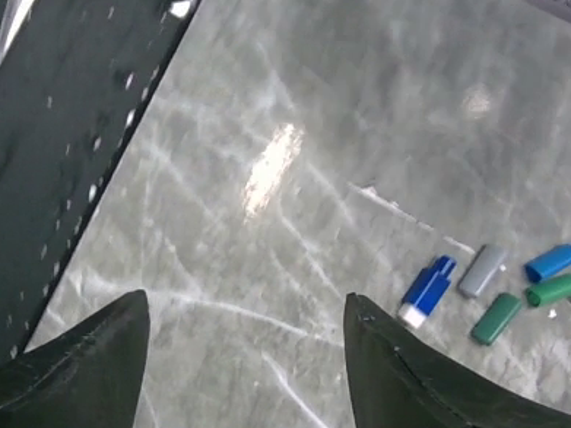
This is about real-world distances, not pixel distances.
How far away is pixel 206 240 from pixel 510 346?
18.5cm

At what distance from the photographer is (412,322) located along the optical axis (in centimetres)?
29.8

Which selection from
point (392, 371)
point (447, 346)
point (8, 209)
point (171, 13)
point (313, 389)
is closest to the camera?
point (392, 371)

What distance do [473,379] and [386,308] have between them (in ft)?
0.71

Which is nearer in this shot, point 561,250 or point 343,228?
point 343,228

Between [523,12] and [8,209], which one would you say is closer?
[8,209]

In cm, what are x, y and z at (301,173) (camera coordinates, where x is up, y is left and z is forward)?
(2.0, -0.8, 29.1)

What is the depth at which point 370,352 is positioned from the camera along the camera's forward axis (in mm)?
110

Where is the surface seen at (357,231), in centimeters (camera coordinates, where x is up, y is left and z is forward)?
(-0.9, -3.7, 30.0)

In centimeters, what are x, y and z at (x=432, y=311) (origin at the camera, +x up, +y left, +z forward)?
(-5.3, -8.0, 31.4)

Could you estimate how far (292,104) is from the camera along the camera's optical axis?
0.29m

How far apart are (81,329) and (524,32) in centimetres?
30.4

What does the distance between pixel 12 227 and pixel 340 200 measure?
157mm

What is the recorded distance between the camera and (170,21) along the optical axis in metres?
0.27

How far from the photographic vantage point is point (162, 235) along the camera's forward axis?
10.66 inches

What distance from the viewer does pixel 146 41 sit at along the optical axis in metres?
0.27

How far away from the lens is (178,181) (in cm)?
27.3

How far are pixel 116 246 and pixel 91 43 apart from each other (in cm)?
9.3

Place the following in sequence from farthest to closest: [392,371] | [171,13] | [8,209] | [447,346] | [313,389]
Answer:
1. [447,346]
2. [313,389]
3. [171,13]
4. [8,209]
5. [392,371]

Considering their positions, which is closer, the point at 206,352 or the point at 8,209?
the point at 8,209

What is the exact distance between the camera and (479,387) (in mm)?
87

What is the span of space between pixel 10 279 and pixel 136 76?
0.355ft

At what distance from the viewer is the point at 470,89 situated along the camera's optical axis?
0.32 metres
